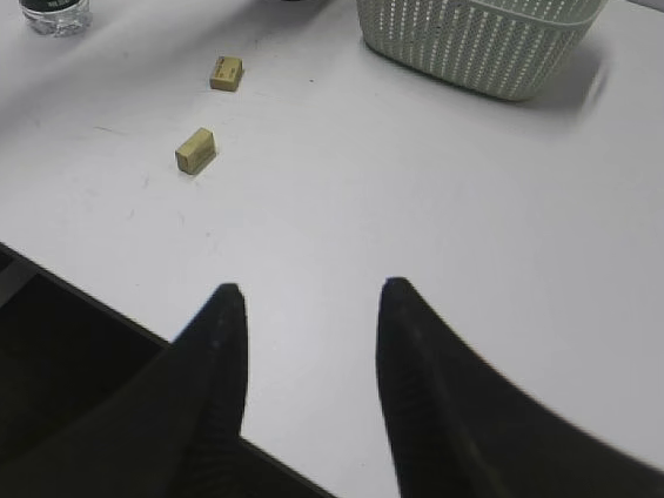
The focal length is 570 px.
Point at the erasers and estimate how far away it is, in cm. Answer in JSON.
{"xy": [195, 149], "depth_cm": 43.3}
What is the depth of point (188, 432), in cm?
6.9
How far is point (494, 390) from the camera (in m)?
0.08
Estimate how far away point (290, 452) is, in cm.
32.2
